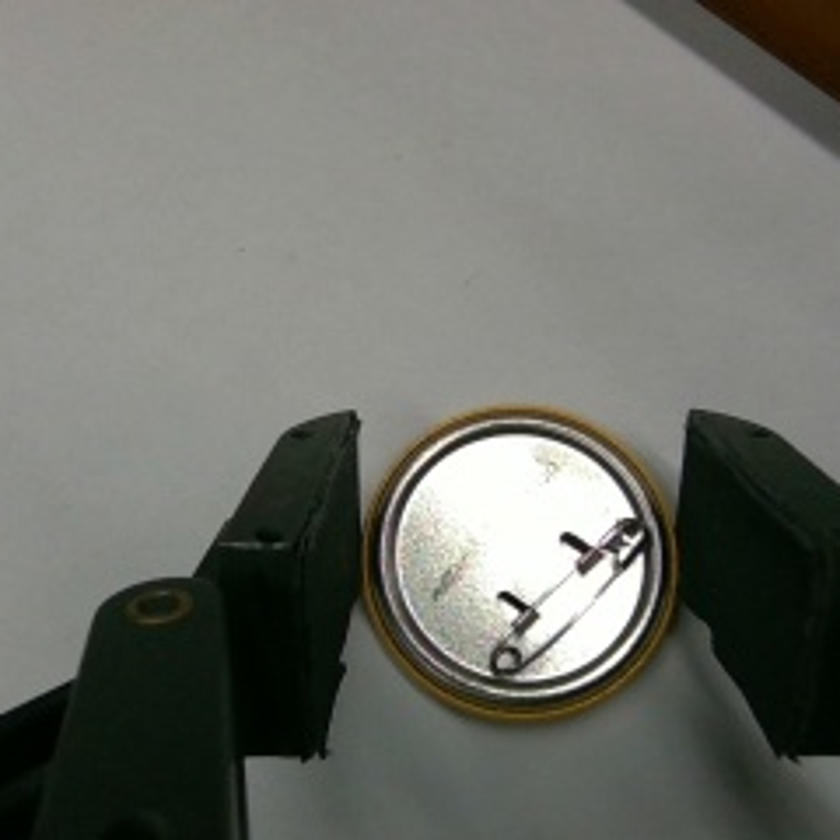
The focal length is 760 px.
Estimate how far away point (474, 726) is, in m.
0.10
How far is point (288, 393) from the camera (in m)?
0.12
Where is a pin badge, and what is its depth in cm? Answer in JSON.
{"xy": [519, 565], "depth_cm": 9.0}
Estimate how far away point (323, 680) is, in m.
0.08
